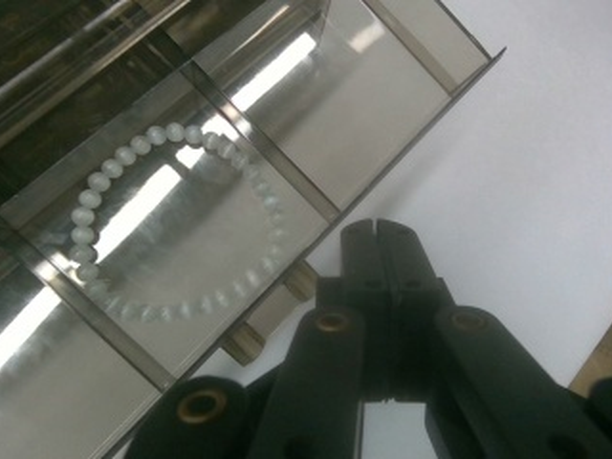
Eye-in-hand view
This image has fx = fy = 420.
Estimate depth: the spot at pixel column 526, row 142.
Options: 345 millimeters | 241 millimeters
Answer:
241 millimeters
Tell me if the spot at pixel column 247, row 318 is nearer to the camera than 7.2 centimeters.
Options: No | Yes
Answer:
No
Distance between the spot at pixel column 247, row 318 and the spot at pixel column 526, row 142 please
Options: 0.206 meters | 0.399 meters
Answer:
0.206 meters
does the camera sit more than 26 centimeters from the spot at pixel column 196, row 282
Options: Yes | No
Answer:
No
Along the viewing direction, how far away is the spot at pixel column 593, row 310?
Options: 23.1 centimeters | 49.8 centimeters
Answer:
23.1 centimeters
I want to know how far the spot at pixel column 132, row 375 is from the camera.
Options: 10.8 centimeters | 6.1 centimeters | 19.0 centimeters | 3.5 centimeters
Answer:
19.0 centimeters
